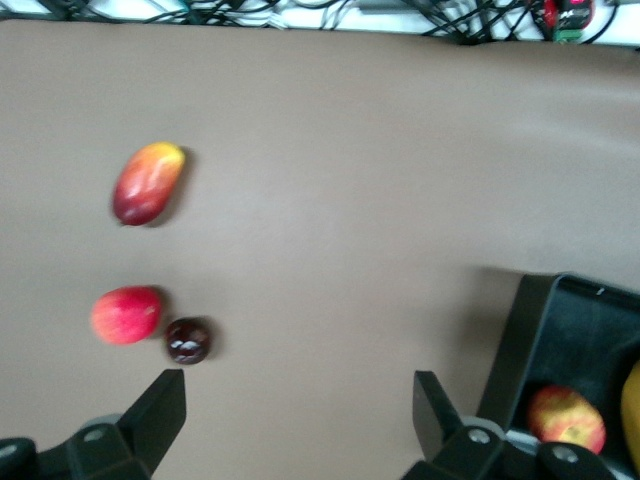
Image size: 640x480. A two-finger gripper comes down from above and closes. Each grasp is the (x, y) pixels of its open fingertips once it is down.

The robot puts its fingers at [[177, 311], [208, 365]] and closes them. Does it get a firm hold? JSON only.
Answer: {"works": true}

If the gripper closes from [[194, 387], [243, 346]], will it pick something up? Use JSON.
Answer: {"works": false, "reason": "misses"}

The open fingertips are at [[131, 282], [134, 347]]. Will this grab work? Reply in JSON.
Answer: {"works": true}

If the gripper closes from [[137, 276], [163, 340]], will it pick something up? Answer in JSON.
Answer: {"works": false, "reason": "slips"}

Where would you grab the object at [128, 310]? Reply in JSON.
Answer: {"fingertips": [[119, 282], [141, 347]]}

